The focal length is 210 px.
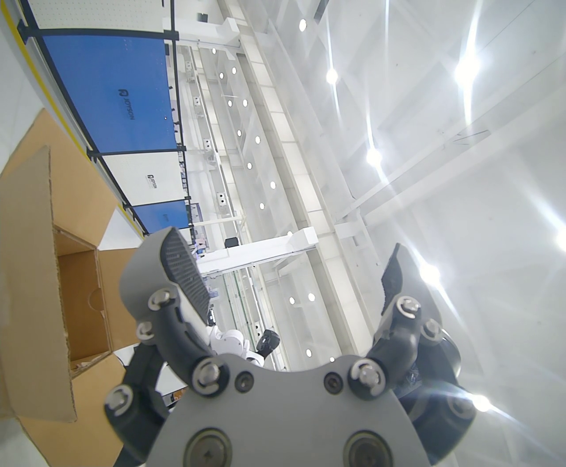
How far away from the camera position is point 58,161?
28.5cm

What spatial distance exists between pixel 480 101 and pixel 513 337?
134.36 inches

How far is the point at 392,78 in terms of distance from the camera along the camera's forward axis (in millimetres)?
3521

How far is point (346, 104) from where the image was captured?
14.369 feet

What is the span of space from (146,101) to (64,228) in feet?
8.160

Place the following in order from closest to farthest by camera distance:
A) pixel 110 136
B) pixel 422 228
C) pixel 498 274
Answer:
pixel 110 136, pixel 498 274, pixel 422 228

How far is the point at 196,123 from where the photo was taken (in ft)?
23.536

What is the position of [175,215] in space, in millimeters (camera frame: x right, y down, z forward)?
(-2285, -369, 4187)

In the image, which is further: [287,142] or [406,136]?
[287,142]

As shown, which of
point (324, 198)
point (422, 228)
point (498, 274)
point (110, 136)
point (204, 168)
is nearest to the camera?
point (110, 136)

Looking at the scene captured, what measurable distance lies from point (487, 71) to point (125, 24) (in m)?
4.036

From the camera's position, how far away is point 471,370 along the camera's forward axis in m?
3.384

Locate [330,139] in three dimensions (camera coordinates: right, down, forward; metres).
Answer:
(0.960, -2.232, 4.964)

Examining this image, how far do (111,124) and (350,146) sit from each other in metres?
4.090

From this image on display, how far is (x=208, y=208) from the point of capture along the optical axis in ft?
22.479

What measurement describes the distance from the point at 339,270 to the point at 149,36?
16.016 ft

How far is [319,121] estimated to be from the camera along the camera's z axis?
5.064 m

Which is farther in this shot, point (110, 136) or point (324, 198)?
point (324, 198)

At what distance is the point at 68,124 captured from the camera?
2.002m

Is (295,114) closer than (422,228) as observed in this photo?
No

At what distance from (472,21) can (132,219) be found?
617.6 centimetres

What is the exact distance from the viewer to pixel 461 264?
3296mm

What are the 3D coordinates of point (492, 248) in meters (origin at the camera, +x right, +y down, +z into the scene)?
(2.940, 0.225, 2.903)
